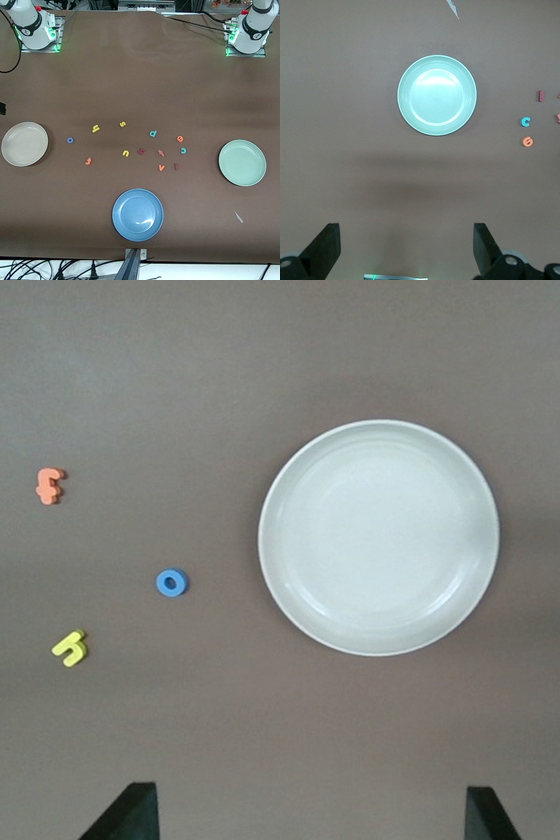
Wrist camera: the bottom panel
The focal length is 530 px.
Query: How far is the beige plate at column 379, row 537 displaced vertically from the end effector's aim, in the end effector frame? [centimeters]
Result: Up by 8.5cm.
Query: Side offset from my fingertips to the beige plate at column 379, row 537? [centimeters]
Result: Right by 3.8cm.
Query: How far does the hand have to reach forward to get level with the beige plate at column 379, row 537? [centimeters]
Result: 29.8cm.
